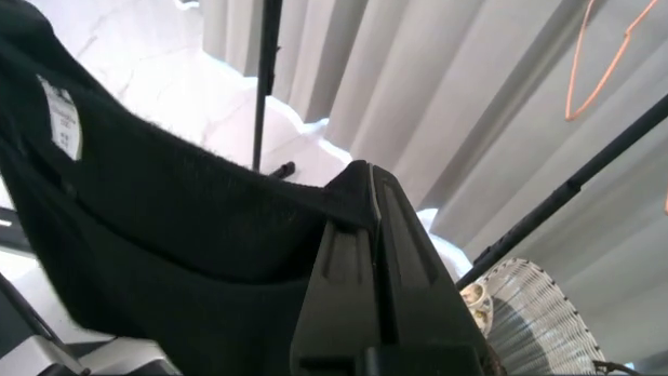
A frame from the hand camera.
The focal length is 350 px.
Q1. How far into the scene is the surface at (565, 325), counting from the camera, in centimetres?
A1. 77.6 centimetres

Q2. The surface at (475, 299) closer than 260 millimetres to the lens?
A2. no

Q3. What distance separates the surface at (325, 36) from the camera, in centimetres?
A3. 128.6 centimetres

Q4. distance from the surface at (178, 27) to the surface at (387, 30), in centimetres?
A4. 124.2 centimetres

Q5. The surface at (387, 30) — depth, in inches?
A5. 44.3 inches

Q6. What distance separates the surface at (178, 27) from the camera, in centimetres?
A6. 180.6 centimetres

